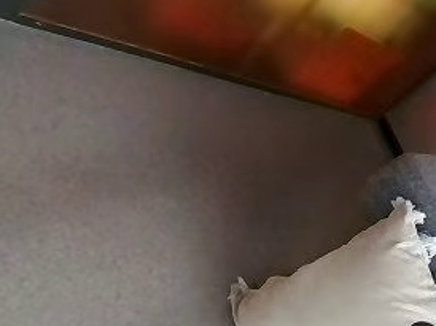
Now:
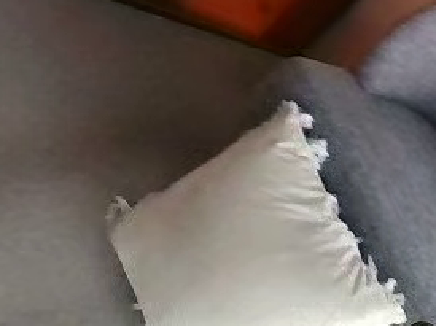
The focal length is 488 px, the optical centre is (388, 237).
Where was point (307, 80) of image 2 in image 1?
[419, 176]
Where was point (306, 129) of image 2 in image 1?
[418, 225]
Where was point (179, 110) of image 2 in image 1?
[283, 185]
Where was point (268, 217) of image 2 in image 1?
[387, 317]
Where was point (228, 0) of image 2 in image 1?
[326, 74]
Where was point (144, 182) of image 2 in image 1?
[256, 260]
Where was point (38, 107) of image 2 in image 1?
[172, 194]
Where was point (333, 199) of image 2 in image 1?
out of view
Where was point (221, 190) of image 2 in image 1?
[343, 287]
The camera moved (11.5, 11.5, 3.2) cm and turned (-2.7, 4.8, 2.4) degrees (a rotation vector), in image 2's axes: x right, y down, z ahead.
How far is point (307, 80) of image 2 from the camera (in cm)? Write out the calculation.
Match in image 1: (419, 176)
Lens distortion: small
With the camera's turn undone = (419, 176) rotated by (2.7, -4.8, -2.4) degrees = (375, 152)
Shift in y = 152 - 80 = 72 px
Pixels from centre = 152 - 237 = -85 px
Depth = (focal length × move down - pixels from centre × move ahead) / shift = (488 × 11.5 - (-85) × 3.2) / 72 = (5612 - (-272)) / 72 = 5884 / 72 = 81.7 cm
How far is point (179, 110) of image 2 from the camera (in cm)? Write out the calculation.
Match in image 1: (283, 185)
Lens distortion: small
With the camera's turn undone = (283, 185) rotated by (2.7, -4.8, -2.4) degrees = (236, 166)
Shift in x = 236 - 179 = 57 px
Pixels from centre = 236 - 388 = -152 px
Depth = (focal length × move right - pixels from centre × move ahead) / shift = (488 × 11.5 - (-152) × 3.2) / 57 = (5612 - (-486.4)) / 57 = 6098.4 / 57 = 107.0 cm
